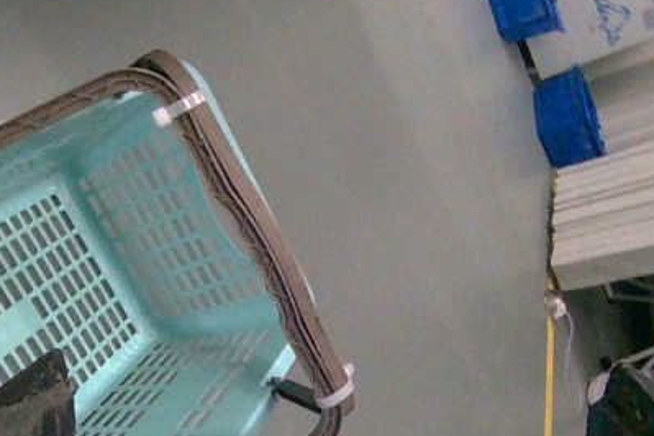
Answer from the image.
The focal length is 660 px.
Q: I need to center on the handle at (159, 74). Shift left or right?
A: Left
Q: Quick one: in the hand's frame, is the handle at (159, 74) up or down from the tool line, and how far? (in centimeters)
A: 3.6 cm down
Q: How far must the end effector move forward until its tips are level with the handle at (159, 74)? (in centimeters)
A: 30.8 cm
